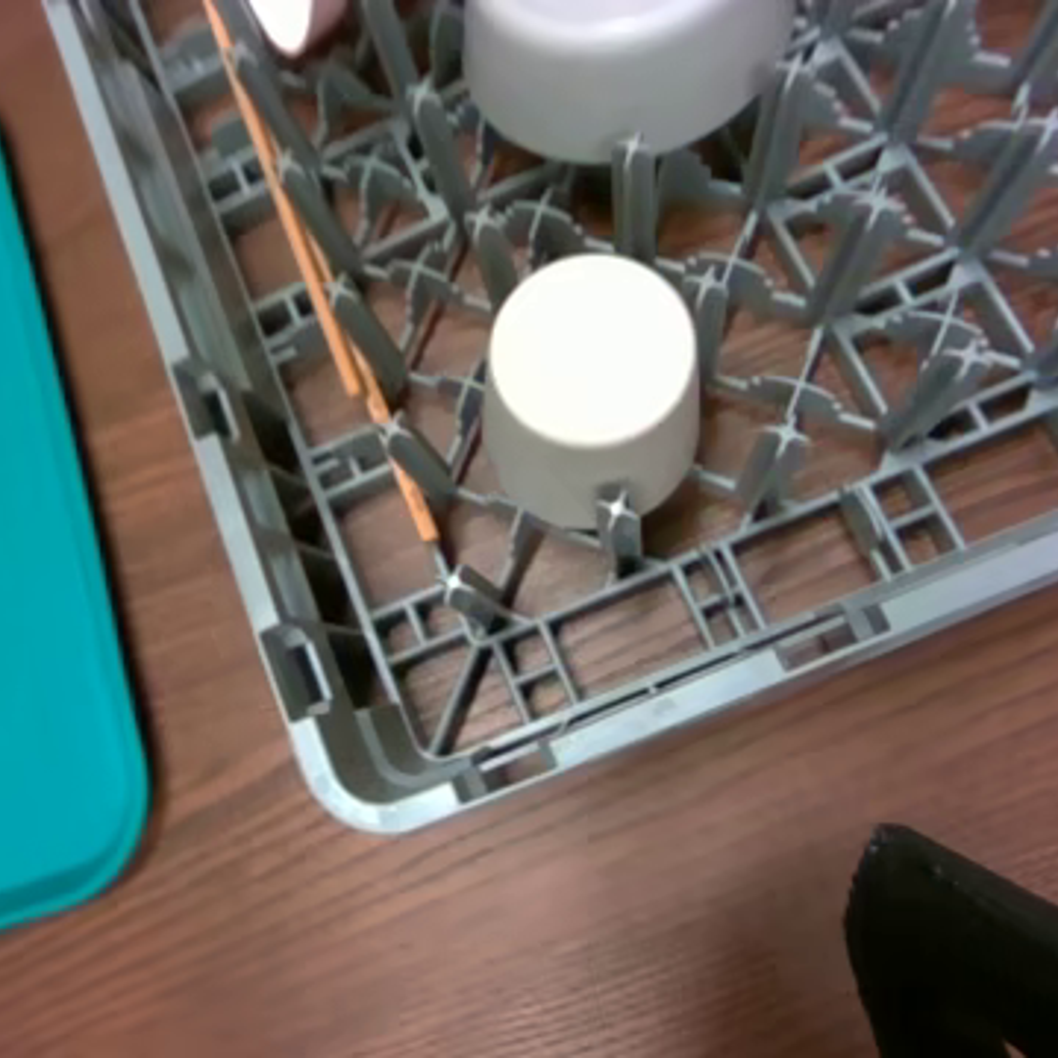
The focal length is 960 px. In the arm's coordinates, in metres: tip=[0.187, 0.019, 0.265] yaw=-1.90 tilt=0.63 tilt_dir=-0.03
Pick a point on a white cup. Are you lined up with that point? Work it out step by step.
White cup: pixel (592, 377)
Spot straight below the gripper: (531, 757)
Gap right in the image: about 0.020 m
Gap up in the image: about 0.103 m
Image right, in the arm's axes = (cos(yaw), sin(yaw)) = (cos(-1.90), sin(-1.90)) = (-0.323, -0.946)
Image up, in the arm's axes = (-sin(yaw), cos(yaw)) = (0.946, -0.323)
Move = gap right * image right + gap up * image up = 0.020 * (-0.323, -0.946) + 0.103 * (0.946, -0.323) = (0.091, -0.052) m
Goal = tip + move = (0.187, 0.019) + (0.091, -0.052) = (0.278, -0.033) m
Length of the move = sqrt(0.091^2 + (-0.052)^2) = 0.105 m
Lined up (within 0.02 m)? 0.105 >= 0.02, so no
